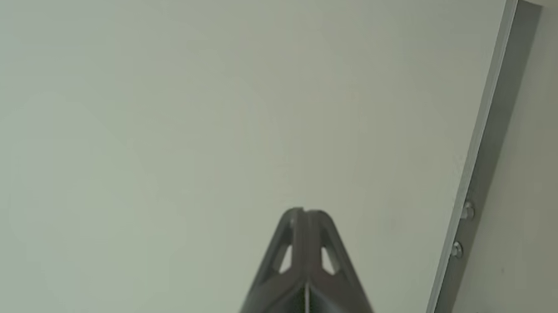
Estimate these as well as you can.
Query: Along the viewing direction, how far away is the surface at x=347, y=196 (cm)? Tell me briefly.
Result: Measured from the camera, the surface at x=347, y=196 is 76.8 centimetres away.
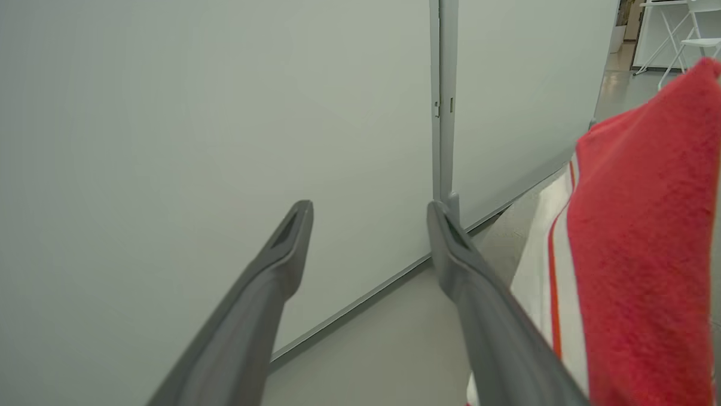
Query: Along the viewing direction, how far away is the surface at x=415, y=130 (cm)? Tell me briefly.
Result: Measured from the camera, the surface at x=415, y=130 is 66.6 centimetres away.
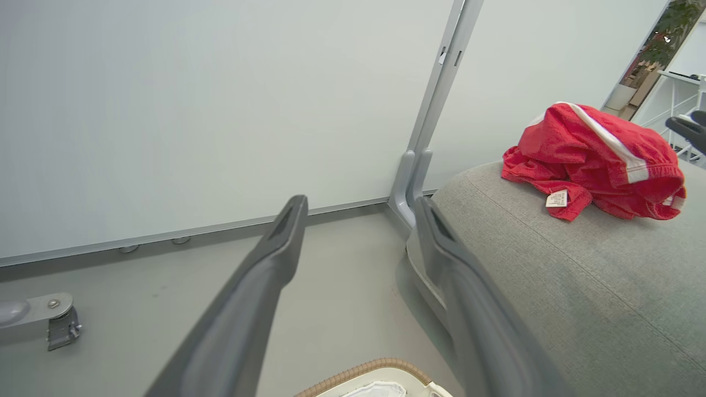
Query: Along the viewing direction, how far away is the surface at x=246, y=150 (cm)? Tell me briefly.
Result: Measured from the camera, the surface at x=246, y=150 is 54.0 centimetres away.
